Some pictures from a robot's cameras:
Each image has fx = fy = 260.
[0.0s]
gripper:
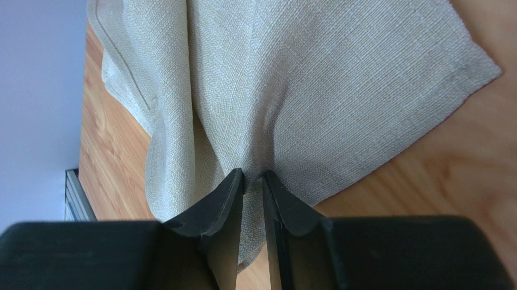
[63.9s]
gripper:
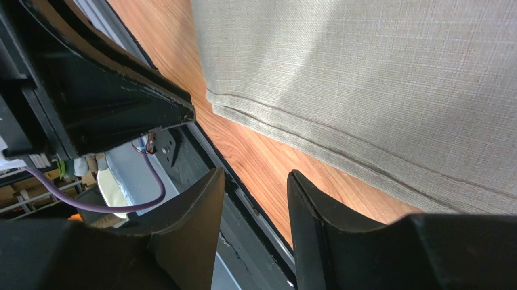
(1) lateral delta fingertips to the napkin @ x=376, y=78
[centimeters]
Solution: Right by 6.2 cm
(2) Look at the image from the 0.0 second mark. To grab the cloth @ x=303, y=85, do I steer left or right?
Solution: Right
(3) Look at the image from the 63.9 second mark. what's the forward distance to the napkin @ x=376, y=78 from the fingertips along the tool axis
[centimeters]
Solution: 2.7 cm
